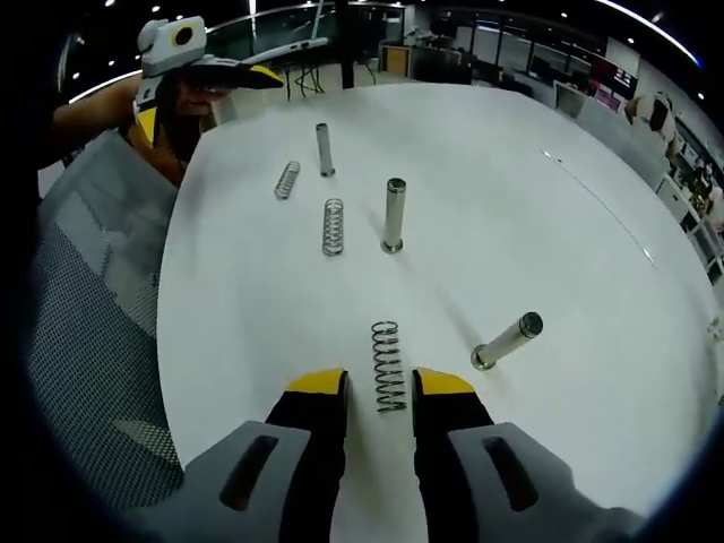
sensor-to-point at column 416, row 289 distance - 0.161 m
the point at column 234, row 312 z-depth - 0.150 m
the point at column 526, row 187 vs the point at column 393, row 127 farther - The point at column 393, row 127
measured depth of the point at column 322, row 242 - 0.184 m
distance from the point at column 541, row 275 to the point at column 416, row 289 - 0.112 m
